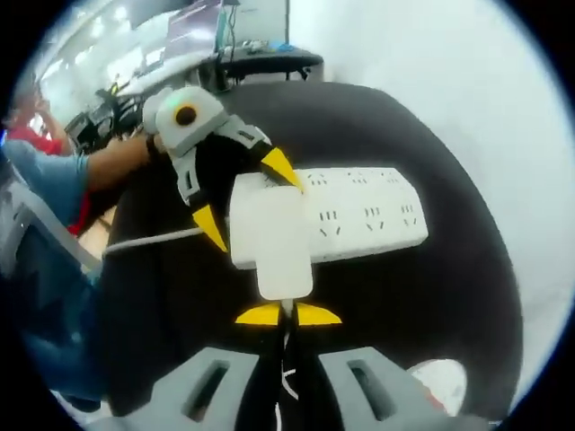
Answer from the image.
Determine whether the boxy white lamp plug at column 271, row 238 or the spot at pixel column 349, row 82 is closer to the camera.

The boxy white lamp plug at column 271, row 238

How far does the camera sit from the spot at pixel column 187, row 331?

0.135 metres

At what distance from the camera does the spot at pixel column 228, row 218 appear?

0.190 metres

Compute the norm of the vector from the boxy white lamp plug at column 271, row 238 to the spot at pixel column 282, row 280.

0.027 metres

